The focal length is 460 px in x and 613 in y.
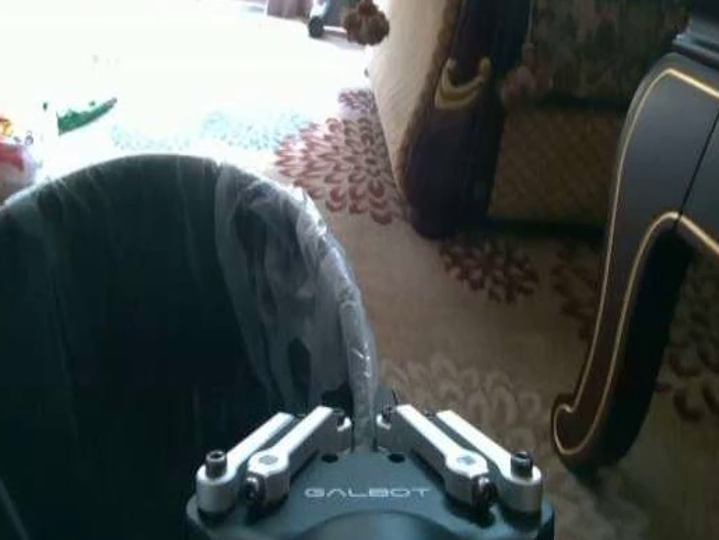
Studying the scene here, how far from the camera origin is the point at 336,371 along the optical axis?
0.191m

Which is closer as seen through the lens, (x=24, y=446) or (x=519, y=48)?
(x=24, y=446)

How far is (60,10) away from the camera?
7.299 ft

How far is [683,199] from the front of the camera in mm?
479

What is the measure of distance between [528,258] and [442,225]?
0.197 metres

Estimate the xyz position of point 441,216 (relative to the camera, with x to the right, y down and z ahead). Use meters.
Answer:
(0.180, -0.090, 1.027)

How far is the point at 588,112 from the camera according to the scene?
965mm

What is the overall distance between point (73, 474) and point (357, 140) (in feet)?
4.133

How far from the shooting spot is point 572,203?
3.468ft

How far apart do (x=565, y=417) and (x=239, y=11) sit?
2.598 metres

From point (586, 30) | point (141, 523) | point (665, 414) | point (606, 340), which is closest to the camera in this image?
point (141, 523)

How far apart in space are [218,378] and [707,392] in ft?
2.857

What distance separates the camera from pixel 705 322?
945 mm

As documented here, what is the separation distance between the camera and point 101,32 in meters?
2.009

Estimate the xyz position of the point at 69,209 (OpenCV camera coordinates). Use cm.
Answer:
(-14.0, -2.2, 21.0)

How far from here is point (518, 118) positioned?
958mm

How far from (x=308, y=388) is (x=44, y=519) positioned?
0.439 ft

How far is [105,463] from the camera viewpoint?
22.3 cm

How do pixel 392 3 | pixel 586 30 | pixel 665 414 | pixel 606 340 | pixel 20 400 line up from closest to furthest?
pixel 20 400
pixel 606 340
pixel 665 414
pixel 586 30
pixel 392 3

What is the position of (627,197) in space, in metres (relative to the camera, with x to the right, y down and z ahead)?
(0.310, -0.063, 0.549)

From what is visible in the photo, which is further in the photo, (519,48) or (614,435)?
(519,48)

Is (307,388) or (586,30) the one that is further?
(586,30)

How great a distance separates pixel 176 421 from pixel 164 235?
0.242ft
